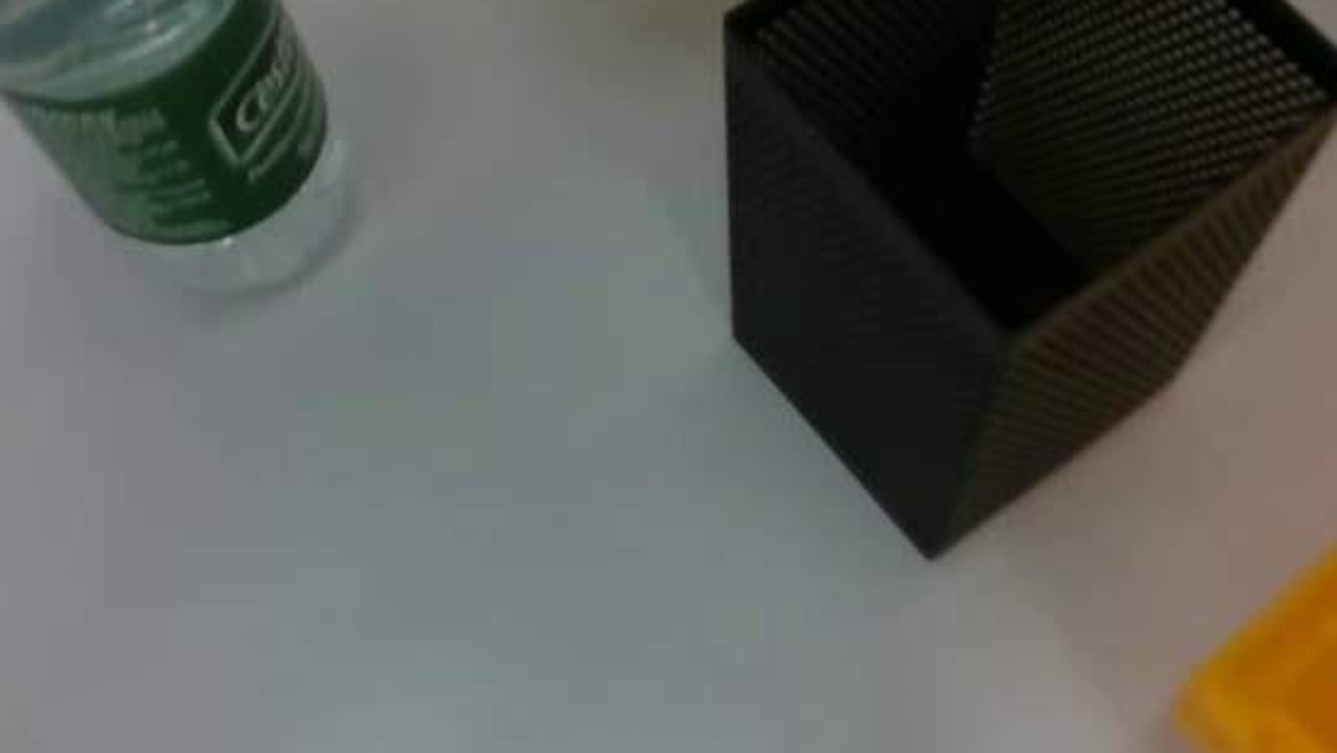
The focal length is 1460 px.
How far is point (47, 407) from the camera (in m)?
0.341
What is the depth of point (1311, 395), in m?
0.321
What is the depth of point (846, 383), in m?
0.290
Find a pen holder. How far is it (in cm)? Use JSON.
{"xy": [1020, 253], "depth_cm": 32.8}
